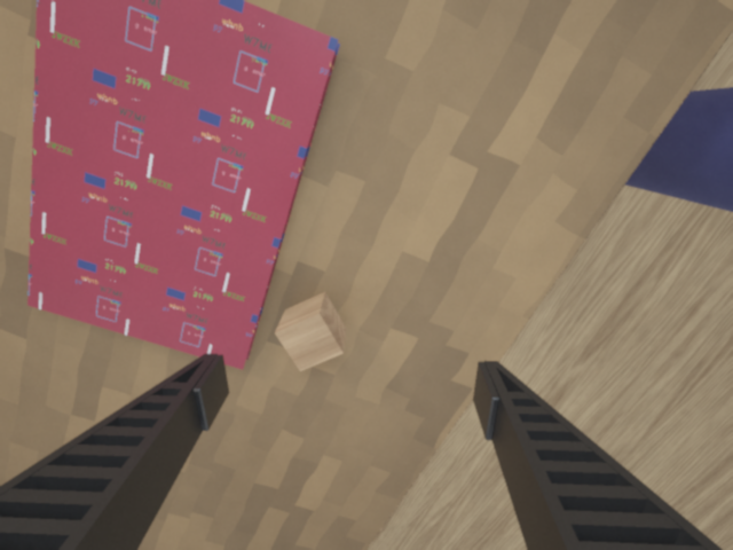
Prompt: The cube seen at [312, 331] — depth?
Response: 25.0 cm

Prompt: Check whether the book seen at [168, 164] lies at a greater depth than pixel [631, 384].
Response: no

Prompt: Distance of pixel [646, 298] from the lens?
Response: 101.5 cm

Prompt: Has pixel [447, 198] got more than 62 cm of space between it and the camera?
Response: no

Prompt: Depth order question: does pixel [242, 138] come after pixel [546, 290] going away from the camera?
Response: no

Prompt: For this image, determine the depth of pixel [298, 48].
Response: 20.7 cm

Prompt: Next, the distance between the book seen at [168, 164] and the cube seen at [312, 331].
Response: 13.5 cm

